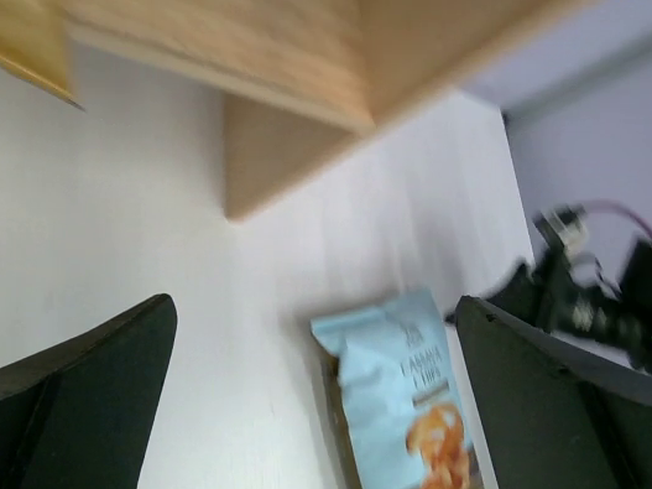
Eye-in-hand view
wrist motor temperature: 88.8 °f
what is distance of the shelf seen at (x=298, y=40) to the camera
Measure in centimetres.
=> 30.6
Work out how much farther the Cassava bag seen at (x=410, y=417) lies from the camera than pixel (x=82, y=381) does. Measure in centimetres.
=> 37.5
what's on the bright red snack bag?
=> the bag is light blue, not red; it shows writing and a picture of orange-brown food
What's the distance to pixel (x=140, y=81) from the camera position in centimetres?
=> 46.8
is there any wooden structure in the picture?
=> yes, along the top
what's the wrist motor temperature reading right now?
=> 88.8 °f
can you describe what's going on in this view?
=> the camera looks down at a white surface with a light blue snack bag lying on it between two dark gripper fingers. a wooden shelf-like structure hangs over the top, with a bit of something golden yellow at the upper left. some blurry black equipment with cables is off to the right.
